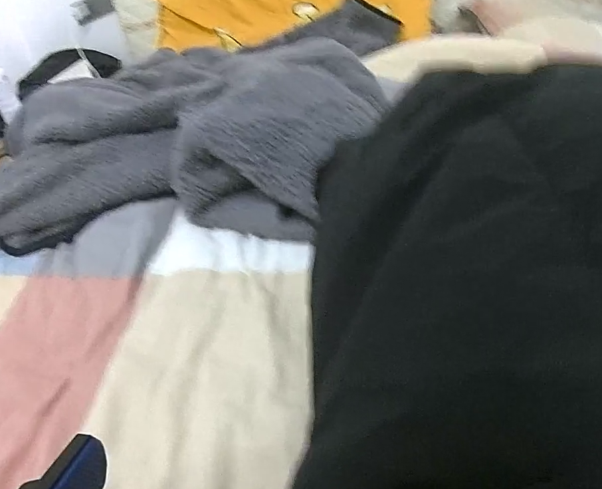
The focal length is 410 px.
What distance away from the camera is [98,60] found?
1.058 metres

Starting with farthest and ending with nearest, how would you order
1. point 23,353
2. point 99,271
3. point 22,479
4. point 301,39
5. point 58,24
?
point 58,24 → point 301,39 → point 99,271 → point 23,353 → point 22,479

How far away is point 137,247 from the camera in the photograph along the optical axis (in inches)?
13.38

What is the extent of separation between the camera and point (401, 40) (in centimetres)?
65.2

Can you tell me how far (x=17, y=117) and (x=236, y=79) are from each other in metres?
0.427

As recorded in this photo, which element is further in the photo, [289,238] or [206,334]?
[289,238]

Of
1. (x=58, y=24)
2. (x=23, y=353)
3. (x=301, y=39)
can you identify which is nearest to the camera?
(x=23, y=353)

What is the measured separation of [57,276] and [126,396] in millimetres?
188

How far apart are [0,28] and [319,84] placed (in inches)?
52.75

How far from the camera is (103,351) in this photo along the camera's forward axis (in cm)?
25.8

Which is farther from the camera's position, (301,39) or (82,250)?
(301,39)

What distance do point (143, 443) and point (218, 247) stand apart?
170 mm

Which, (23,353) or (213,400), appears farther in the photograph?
(23,353)

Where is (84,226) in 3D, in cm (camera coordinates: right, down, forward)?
(-22.6, -2.6, 39.0)

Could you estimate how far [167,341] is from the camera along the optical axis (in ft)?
0.835

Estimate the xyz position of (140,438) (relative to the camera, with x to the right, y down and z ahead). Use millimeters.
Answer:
(-89, 105, 195)

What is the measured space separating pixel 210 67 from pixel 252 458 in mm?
543

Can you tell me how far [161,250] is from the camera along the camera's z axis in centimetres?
33.6

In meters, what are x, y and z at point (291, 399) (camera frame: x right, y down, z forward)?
(-0.005, 0.082, 0.206)

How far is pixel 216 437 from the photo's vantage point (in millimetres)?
192

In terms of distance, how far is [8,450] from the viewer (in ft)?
0.634

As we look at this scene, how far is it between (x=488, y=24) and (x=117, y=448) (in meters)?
0.947

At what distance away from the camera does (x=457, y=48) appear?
498 mm
